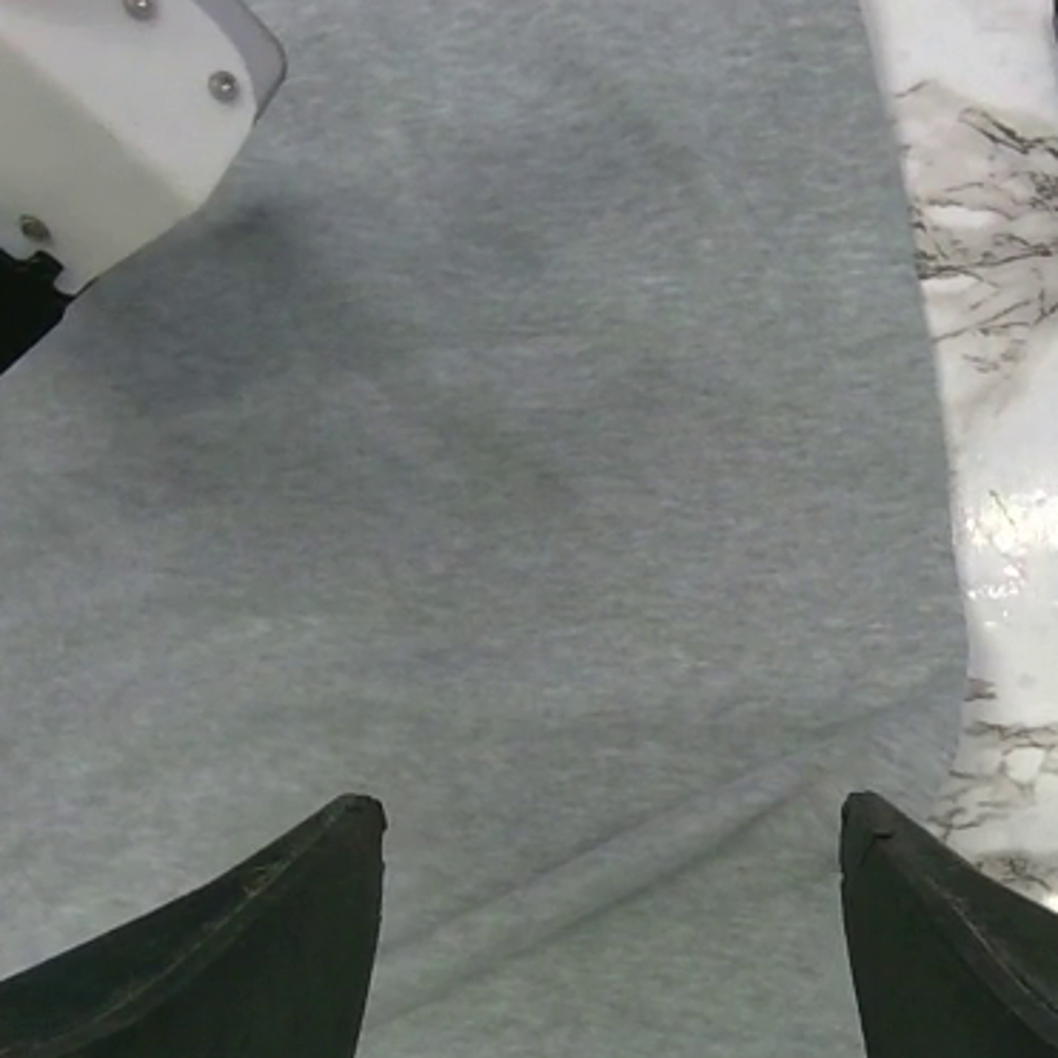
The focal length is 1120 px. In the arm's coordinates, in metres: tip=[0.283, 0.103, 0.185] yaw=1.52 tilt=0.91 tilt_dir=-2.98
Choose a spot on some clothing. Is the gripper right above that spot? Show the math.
Clothing: at (483, 483)
Going straight down, the gripper lands at: (787, 750)
Offset right in the image ≈ -0.087 m
Offset up in the image ≈ 0.078 m
Image right, in the arm's axes = (cos(yaw), sin(yaw)) = (cos(1.52), sin(1.52)) = (0.051, 0.999)
Image up, in the arm's axes = (-sin(yaw), cos(yaw)) = (-0.999, 0.051)
Move = offset right · image right + offset up · image up = -0.087 · (0.051, 0.999) + 0.078 · (-0.999, 0.051) = (-0.082, -0.083) m
Goal = tip + move = (0.283, 0.103) + (-0.082, -0.083) = (0.201, 0.020) m
Length of the move = √((-0.082)² + (-0.083)²) = 0.117 m
Lined up (within 0.02 m)? 0.117 ≥ 0.02, so no
